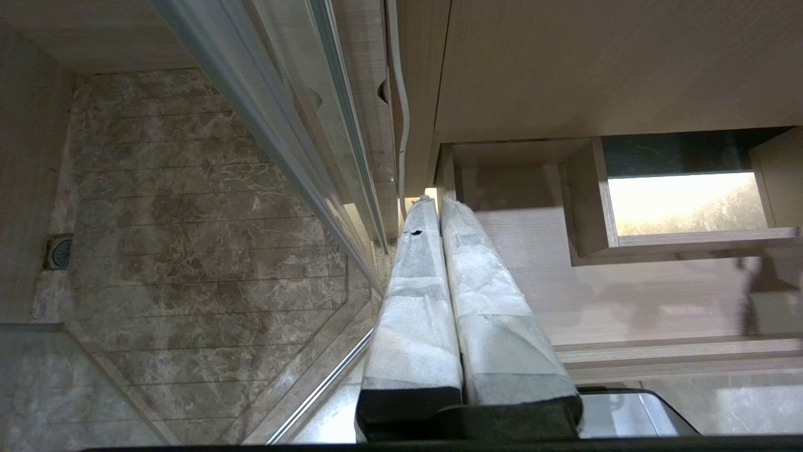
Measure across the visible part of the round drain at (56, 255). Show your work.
True size ≈ 8.9 cm
Endpoints: (54, 270), (60, 233)
Apparent size = √((60 - 54)² + (270 - 233)²) = 37 px
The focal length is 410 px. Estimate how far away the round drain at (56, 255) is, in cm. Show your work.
Depth = focal length · true size / apparent size = 410 · 8.9 / 37 = 98.6 cm
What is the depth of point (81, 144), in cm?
105.7
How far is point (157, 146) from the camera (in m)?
1.05
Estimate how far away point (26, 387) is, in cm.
91.9
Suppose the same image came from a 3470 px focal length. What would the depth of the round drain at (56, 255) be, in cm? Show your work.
Depth = focal length · true size / apparent size = 3470 · 8.9 / 37 = 834.7 cm
